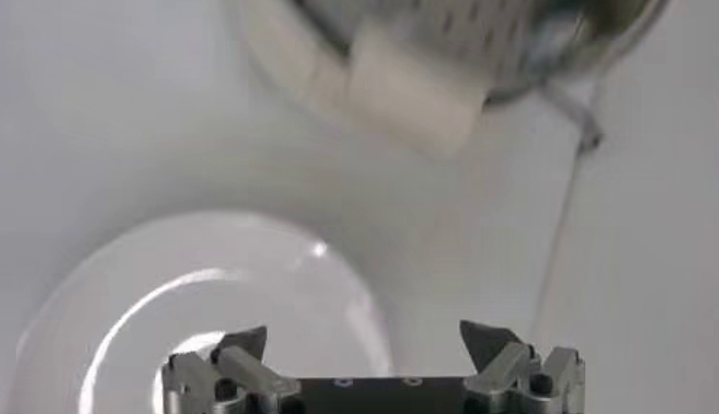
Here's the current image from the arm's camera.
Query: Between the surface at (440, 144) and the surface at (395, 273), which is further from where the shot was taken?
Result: the surface at (395, 273)
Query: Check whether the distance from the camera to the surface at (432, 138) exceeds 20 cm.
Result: yep
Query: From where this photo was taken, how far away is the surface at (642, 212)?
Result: 48.7 cm
